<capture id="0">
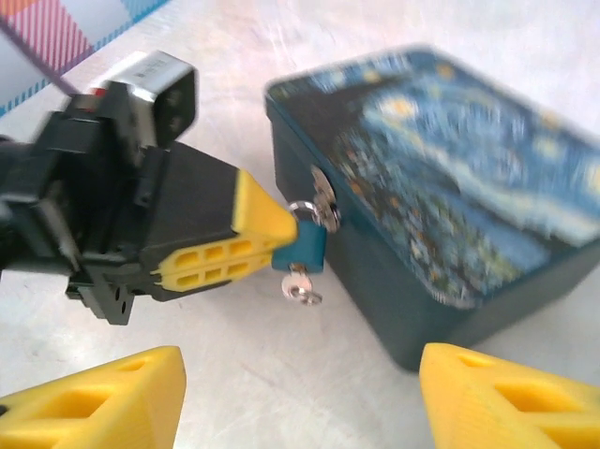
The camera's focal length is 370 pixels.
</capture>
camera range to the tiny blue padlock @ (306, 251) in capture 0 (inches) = 6.8
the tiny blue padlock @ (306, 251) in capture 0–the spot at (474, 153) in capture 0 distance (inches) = 3.7
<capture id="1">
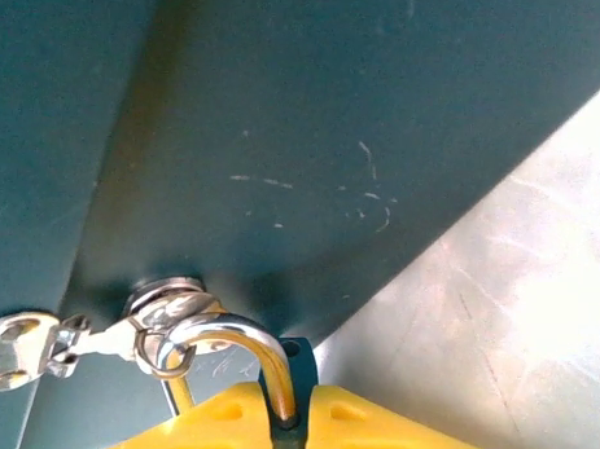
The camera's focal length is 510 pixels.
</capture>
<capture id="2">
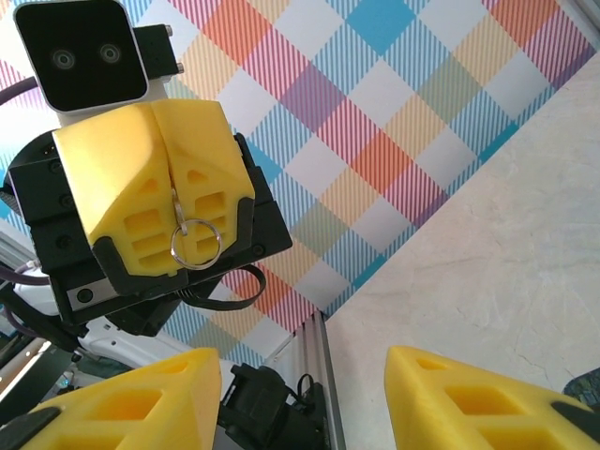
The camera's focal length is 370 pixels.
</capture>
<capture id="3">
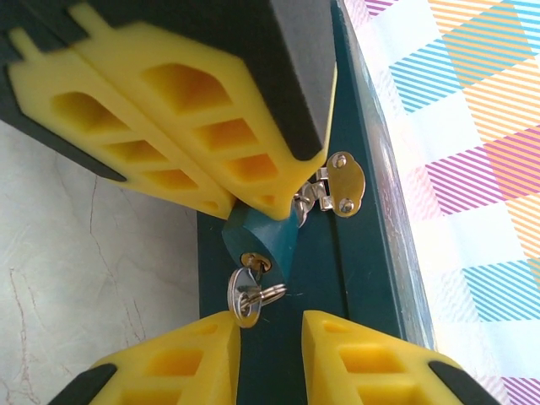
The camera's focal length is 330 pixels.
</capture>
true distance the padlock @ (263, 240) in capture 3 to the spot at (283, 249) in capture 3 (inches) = 0.4
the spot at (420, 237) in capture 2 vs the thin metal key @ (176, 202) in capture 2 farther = spot at (420, 237) in capture 2
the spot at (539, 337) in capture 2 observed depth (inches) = 13.5
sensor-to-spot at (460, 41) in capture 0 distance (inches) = 14.5
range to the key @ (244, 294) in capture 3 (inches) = 3.4
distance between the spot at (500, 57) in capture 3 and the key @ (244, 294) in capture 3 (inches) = 21.4
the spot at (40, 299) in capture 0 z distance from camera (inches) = 12.3
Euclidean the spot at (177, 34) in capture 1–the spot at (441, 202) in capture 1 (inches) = 2.0
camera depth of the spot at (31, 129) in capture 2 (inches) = 25.7
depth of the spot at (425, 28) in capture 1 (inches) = 2.2
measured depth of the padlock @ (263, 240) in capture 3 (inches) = 3.4
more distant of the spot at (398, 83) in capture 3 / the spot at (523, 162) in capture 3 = spot at (398, 83) in capture 3
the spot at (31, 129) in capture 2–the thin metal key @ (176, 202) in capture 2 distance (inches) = 28.5
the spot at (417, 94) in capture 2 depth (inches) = 26.3
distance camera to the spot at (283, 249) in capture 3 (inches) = 3.6
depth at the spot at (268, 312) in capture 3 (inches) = 4.4
